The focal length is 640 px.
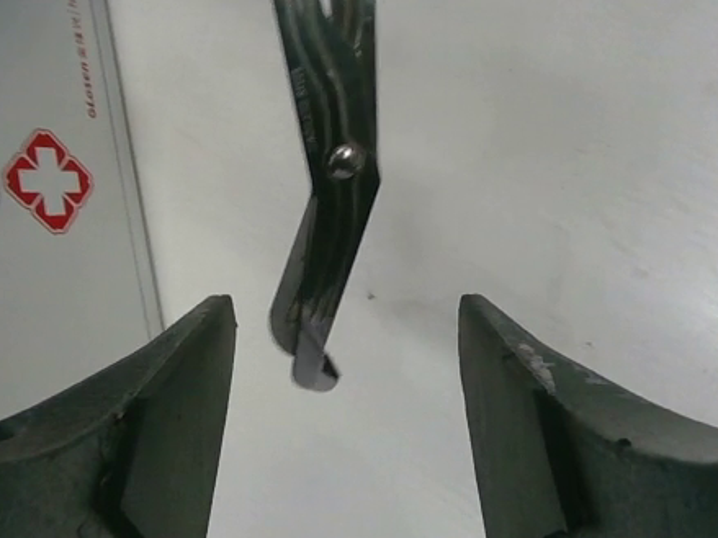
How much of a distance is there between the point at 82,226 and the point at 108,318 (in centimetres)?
3.9

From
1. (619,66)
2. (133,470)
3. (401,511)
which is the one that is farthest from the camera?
(401,511)

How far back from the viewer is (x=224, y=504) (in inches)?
11.38

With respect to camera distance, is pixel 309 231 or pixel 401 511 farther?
pixel 401 511

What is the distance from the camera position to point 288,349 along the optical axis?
0.463ft

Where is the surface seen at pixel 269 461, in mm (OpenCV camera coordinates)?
(-38, 81, 276)

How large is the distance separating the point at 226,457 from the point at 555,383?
0.221m

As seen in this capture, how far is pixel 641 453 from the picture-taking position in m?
0.062

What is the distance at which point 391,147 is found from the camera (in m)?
0.234

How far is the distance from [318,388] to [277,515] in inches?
6.00

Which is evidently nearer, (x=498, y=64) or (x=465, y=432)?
(x=498, y=64)

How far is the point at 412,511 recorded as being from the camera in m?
0.250

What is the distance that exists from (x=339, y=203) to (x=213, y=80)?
169mm

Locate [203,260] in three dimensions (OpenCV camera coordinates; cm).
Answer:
(-6.7, -0.4, 27.7)

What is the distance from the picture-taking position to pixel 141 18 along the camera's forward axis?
274mm

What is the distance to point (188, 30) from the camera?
264 mm

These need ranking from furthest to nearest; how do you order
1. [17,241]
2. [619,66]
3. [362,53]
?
[17,241] > [619,66] > [362,53]

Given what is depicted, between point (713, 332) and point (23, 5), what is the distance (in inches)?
10.81

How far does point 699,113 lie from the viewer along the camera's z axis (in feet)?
0.624

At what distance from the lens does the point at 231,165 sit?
264mm

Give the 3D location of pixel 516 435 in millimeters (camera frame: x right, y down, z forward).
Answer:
(24, 25, 99)

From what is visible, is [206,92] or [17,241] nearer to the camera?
[17,241]

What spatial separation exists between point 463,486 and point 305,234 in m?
0.152
